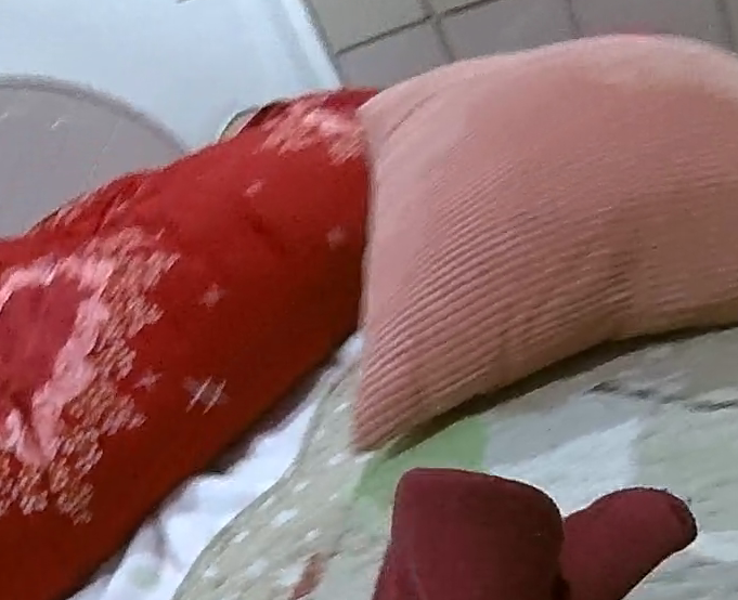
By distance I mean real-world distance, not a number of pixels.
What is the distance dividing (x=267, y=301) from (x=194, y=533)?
19.5 cm

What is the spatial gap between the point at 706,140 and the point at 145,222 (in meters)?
0.50

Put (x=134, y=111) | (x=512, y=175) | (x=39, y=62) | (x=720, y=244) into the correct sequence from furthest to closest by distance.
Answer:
(x=134, y=111)
(x=39, y=62)
(x=512, y=175)
(x=720, y=244)

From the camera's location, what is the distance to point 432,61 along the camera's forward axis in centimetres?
212.1

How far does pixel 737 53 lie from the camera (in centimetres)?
158.5

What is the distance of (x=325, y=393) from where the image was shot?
1.686 feet

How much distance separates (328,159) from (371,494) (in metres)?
0.37

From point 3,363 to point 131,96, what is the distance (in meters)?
1.37

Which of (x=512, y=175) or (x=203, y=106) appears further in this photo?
(x=203, y=106)

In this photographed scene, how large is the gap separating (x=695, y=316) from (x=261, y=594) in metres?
0.30

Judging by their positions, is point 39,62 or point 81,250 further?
point 39,62

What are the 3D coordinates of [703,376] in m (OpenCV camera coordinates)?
(0.186, 0.035, 0.343)

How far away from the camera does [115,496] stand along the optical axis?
0.46m

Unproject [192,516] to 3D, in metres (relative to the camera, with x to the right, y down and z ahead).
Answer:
(-0.133, 0.150, 0.463)

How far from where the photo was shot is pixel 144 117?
1678 millimetres

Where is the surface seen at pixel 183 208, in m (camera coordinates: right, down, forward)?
(-0.177, -0.096, 0.631)

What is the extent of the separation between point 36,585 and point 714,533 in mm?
450

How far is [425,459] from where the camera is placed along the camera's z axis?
0.38m

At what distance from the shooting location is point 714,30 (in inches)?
62.52

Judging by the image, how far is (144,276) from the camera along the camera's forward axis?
0.56m

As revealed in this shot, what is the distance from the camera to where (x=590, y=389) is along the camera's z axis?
1.212 ft

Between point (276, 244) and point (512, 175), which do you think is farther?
point (276, 244)

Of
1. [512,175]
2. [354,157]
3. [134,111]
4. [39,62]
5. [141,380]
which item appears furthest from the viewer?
[134,111]
